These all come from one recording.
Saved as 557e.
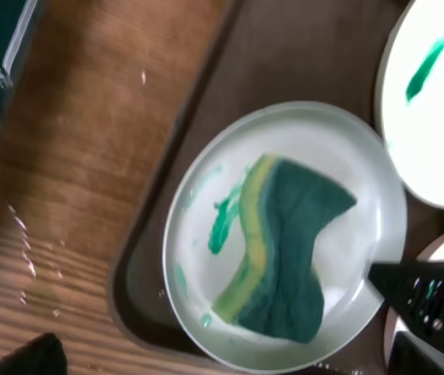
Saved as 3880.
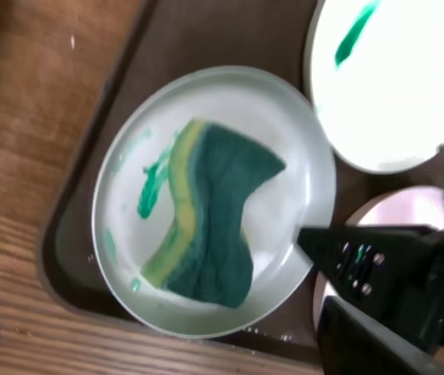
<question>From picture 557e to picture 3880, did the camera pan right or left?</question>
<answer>Right.</answer>
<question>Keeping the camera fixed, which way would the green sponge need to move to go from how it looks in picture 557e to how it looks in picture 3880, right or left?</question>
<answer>Left.</answer>
